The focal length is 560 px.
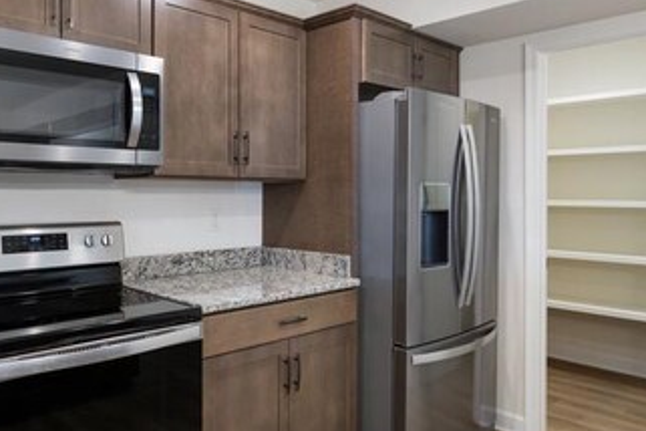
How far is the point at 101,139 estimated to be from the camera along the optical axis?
1.98 meters

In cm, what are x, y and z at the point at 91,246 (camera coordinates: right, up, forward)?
(-96, -13, 219)

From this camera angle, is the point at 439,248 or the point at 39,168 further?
the point at 439,248

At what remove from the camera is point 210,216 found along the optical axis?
9.45 feet

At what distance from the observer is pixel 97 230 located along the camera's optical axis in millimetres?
2212

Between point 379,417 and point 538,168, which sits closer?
point 379,417

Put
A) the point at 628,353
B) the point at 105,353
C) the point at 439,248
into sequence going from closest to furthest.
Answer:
the point at 105,353 < the point at 439,248 < the point at 628,353

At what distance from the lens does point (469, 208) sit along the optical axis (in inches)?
116

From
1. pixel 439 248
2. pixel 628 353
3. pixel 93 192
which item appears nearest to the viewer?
pixel 93 192

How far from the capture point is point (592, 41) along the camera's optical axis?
307cm

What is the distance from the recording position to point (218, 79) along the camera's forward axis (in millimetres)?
2475

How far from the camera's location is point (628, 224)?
450cm

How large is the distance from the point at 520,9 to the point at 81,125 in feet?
6.82

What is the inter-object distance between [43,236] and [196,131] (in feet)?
2.56

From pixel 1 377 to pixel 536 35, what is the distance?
9.96 ft

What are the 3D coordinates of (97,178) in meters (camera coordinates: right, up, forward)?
(-1.01, 0.17, 2.36)

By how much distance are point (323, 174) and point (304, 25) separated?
77 cm

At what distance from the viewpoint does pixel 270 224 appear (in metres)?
3.12

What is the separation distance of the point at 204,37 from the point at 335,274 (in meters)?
1.29

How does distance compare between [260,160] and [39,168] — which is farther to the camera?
[260,160]

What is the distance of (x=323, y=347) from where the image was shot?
102 inches

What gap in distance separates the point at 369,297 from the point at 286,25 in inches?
55.3

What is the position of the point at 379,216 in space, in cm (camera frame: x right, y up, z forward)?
(24, 0, 269)
